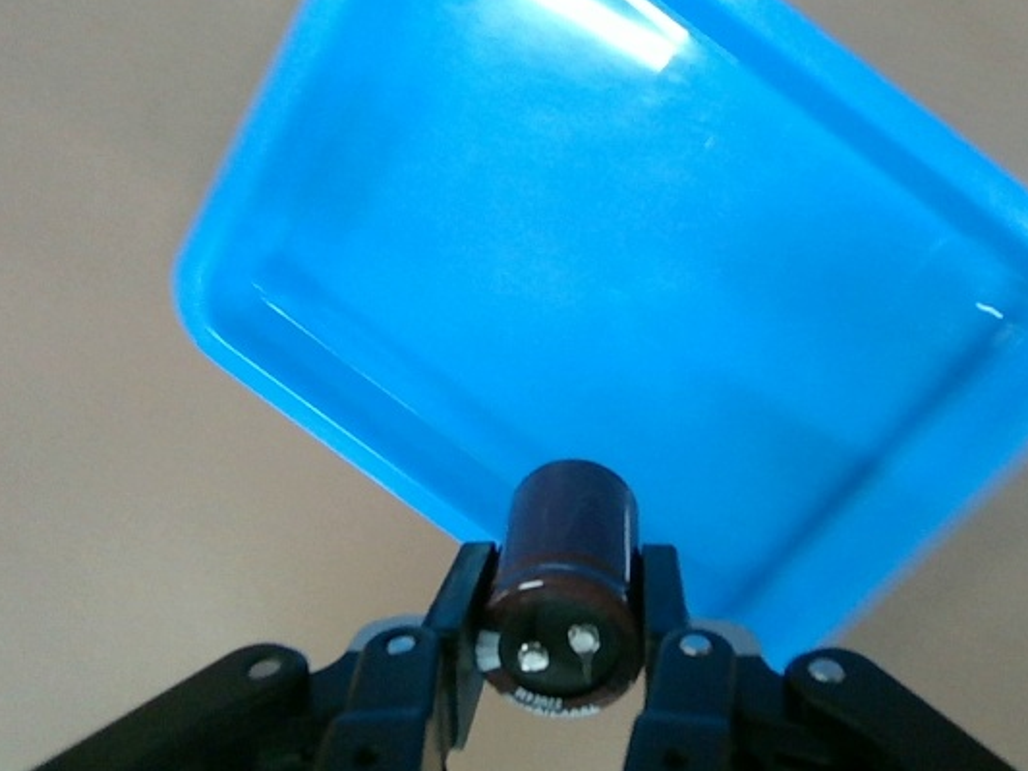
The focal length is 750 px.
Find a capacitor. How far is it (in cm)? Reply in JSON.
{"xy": [565, 584], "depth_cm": 12.7}
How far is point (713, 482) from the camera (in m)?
0.35
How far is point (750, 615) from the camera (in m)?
0.36
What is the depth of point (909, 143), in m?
0.27
